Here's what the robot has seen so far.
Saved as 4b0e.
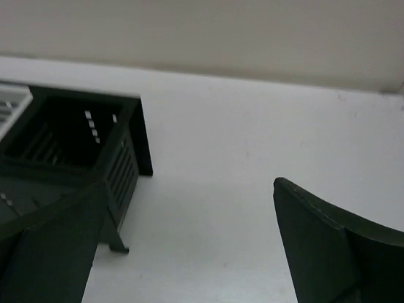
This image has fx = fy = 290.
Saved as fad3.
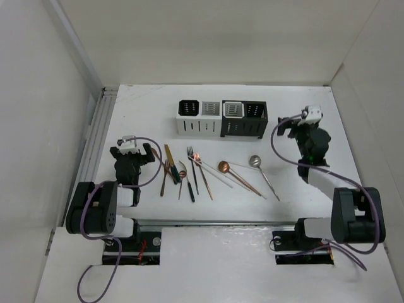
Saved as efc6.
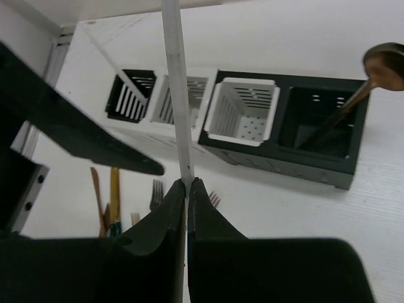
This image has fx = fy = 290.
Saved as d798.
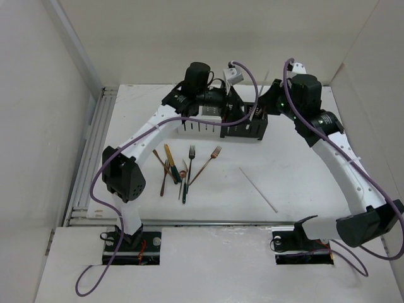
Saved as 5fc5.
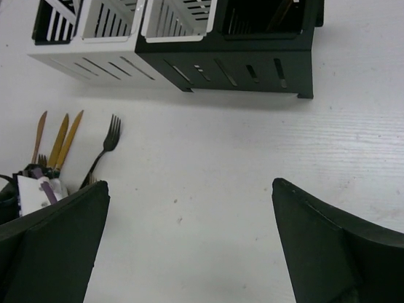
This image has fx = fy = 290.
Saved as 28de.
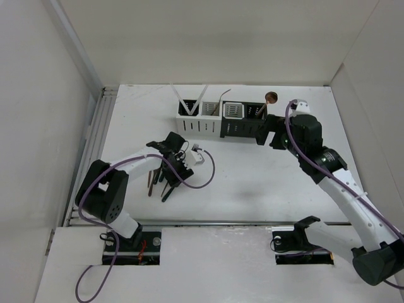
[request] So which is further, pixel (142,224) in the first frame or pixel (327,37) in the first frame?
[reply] Pixel (327,37) in the first frame.
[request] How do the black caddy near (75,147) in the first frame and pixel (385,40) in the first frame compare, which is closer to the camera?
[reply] The black caddy near (75,147) in the first frame.
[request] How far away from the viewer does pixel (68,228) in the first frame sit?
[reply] 10.5 centimetres.
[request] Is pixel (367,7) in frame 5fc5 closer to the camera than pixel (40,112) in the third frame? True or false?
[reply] False.
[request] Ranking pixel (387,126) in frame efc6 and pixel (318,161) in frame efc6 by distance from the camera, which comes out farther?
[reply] Pixel (387,126) in frame efc6.
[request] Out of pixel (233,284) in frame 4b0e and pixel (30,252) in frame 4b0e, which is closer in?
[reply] Pixel (30,252) in frame 4b0e.
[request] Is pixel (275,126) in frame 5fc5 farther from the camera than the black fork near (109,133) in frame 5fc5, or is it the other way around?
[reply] The black fork near (109,133) in frame 5fc5.
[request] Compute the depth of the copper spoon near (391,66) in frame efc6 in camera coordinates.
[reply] 25.6 centimetres.
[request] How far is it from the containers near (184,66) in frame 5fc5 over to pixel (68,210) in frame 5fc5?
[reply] 26.4 centimetres.
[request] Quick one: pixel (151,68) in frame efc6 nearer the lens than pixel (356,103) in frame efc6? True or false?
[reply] False.
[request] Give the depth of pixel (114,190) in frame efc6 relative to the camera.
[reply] 57.2 centimetres.
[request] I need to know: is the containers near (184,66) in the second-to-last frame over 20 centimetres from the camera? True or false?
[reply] True.
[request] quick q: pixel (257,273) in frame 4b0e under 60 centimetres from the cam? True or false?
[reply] True.
